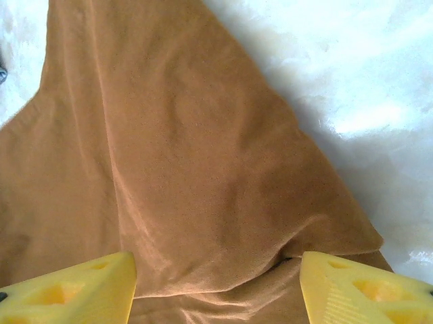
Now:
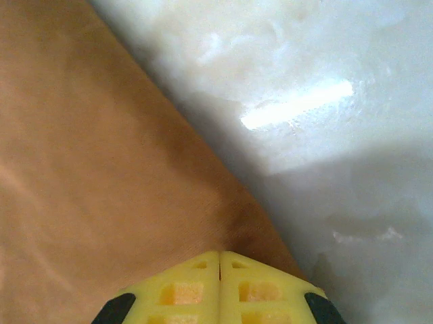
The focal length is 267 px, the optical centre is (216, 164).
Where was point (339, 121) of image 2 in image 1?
[345, 108]
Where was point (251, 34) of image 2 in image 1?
[295, 57]
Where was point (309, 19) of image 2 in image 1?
[329, 51]
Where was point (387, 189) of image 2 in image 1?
[371, 148]
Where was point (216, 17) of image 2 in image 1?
[274, 47]
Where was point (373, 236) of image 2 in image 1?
[363, 179]
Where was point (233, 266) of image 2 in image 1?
on the gripper
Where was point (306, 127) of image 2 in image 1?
[325, 112]
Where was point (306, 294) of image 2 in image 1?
on the gripper
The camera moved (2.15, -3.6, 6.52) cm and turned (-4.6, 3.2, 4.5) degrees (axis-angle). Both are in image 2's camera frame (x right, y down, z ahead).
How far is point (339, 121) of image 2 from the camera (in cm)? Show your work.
Same point in image 1: (345, 108)
Lens distortion: small
With the camera's turn undone = (345, 108) rotated by (4.6, -3.2, -4.5) degrees = (324, 77)
Disparity in y = 77 − 121 = -44 px
Pixels from centre = 77 − 164 = -87 px
Depth = (focal length × move down − pixels from centre × move ahead) / disparity = (267 × (-3.6) − (-87) × 6.52) / (-44) = (-961.2 − (-567.24)) / (-44) = -393.96 / (-44) = 9.0 cm
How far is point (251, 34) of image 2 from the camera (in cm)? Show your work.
Same point in image 1: (295, 57)
Lens distortion: small
With the camera's turn undone = (295, 57) rotated by (4.6, -3.2, -4.5) degrees = (272, 27)
Disparity in x = 272 − 251 = 21 px
Pixels from centre = 272 − 216 = 56 px
Depth = (focal length × move right − pixels from centre × move ahead) / disparity = (267 × 2.15 − 56 × 6.52) / 21 = (574.05 − 365.12) / 21 = 208.93 / 21 = 9.9 cm
